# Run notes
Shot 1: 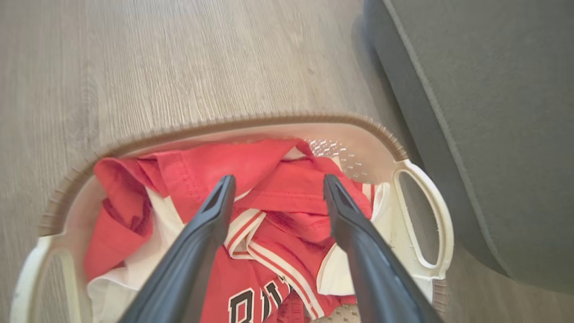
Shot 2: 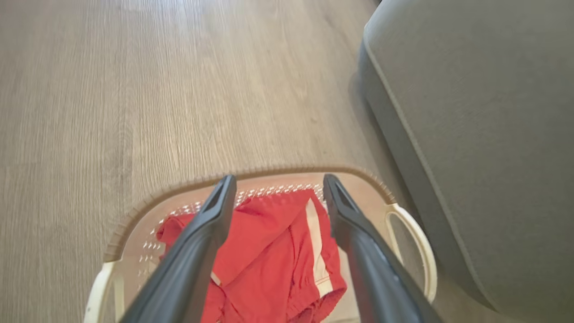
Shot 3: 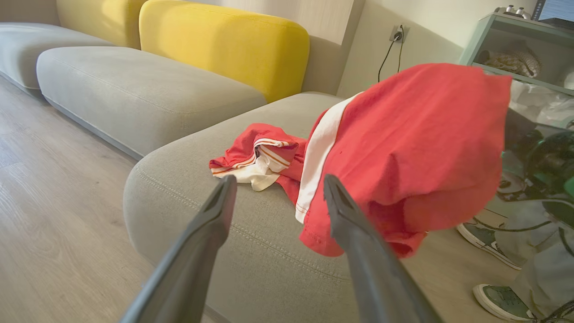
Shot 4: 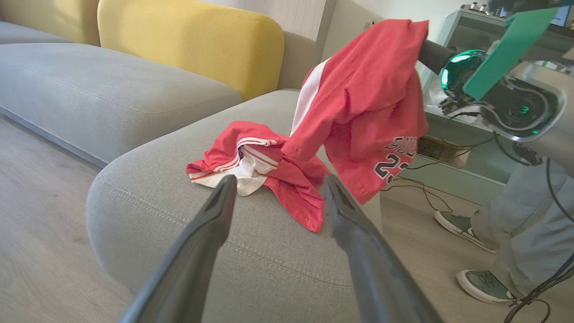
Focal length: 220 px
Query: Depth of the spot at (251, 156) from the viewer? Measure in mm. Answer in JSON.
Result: {"value_mm": 369}
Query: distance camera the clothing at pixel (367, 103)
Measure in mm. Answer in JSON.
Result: {"value_mm": 214}
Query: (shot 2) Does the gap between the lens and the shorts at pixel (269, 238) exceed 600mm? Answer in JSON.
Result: {"value": false}
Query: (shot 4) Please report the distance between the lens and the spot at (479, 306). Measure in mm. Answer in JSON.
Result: {"value_mm": 667}
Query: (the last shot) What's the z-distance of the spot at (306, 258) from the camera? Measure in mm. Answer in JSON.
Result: {"value_mm": 307}
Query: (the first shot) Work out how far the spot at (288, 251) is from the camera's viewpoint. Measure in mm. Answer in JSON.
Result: {"value_mm": 219}
